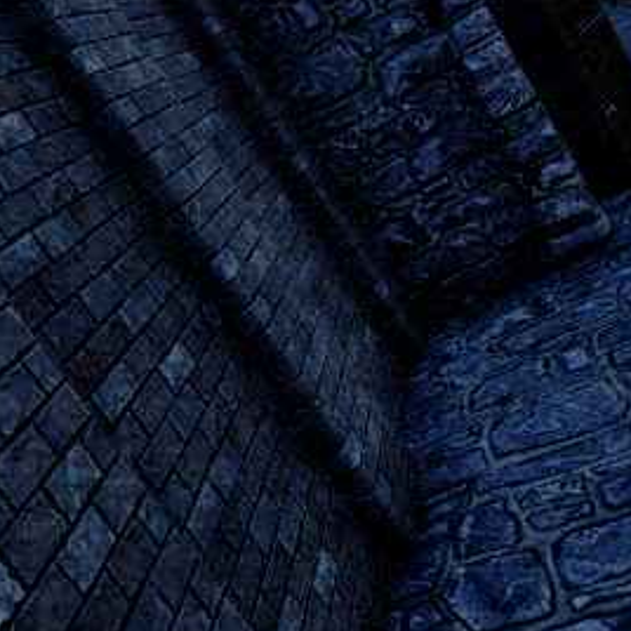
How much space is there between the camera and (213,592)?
3.19 meters

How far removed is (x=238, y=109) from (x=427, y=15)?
198 centimetres

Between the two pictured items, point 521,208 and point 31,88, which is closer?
point 31,88

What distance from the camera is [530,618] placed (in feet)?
14.4

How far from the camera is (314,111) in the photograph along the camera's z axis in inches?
295

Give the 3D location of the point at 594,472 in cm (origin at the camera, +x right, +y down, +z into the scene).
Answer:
(172, 95, 507)

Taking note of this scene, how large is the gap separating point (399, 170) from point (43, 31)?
4264mm

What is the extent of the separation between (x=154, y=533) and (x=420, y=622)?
7.77ft

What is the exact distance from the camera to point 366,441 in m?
5.37

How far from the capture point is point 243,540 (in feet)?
12.8

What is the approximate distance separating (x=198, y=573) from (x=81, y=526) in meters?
0.66

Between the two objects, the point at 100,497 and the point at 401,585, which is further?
the point at 401,585

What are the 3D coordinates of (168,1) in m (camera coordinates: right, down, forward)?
(-1.34, -2.86, 6.48)

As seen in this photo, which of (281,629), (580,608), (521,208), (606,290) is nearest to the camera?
(281,629)

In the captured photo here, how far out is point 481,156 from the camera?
7.47 metres

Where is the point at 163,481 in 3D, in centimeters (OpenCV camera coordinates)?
(-72, 75, 353)

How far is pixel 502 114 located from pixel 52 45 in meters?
4.36

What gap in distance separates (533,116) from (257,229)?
10.4ft

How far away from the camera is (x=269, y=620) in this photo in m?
3.81

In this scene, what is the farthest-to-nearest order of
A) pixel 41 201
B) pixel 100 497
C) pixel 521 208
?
pixel 521 208, pixel 41 201, pixel 100 497

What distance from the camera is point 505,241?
7.80 meters

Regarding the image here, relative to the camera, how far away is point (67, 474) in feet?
8.91

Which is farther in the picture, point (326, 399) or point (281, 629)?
point (326, 399)
